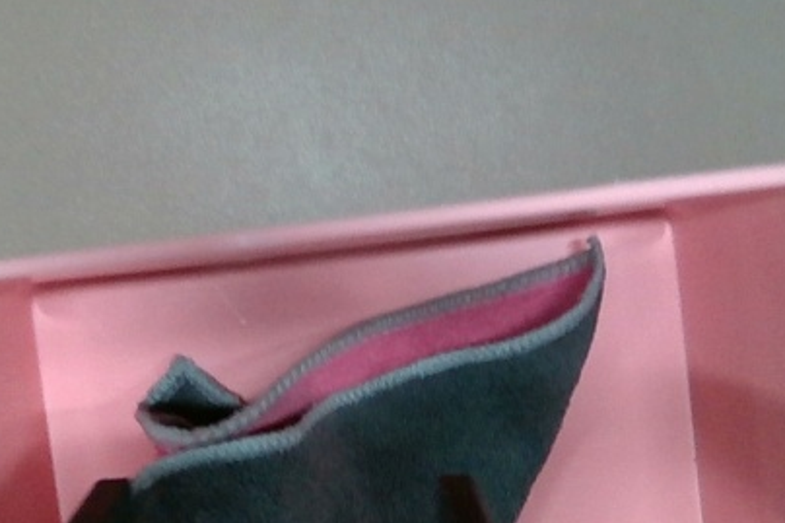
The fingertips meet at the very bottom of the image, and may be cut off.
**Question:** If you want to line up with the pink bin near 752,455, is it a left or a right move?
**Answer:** Right

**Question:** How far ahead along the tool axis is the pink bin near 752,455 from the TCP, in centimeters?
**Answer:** ~5.7 centimeters

